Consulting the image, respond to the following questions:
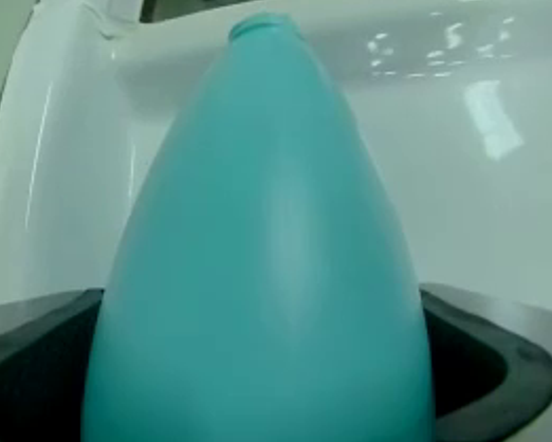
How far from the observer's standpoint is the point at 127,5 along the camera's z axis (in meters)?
0.924

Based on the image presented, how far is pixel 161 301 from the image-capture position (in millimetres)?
77

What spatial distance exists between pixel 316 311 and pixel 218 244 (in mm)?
27

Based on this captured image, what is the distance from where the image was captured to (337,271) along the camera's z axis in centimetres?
7.7

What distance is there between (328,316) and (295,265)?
0.014 meters

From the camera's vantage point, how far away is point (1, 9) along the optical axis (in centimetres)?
59.2

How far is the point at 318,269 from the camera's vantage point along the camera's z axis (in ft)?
0.248

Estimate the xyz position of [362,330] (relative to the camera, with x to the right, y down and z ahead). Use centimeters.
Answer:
(2.1, 2.7, 7.9)

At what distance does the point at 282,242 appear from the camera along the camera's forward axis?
0.075m

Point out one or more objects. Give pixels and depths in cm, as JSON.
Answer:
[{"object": "spray bottle", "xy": [259, 288], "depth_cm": 7.4}]

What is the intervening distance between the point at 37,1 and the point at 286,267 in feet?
4.033

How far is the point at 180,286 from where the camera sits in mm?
76

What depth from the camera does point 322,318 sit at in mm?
76

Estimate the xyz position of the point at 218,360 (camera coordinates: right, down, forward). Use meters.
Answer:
(-0.013, 0.033, 0.075)
